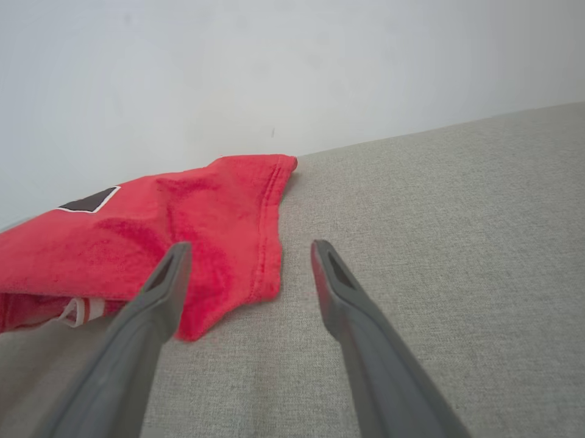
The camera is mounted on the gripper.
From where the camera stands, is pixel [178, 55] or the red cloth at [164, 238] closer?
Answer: red cloth at [164, 238]
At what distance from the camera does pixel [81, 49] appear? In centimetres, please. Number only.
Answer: 52
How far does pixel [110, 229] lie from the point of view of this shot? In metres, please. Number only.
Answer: 0.19
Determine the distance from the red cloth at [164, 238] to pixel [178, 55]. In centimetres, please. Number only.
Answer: 45
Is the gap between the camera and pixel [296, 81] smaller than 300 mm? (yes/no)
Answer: no
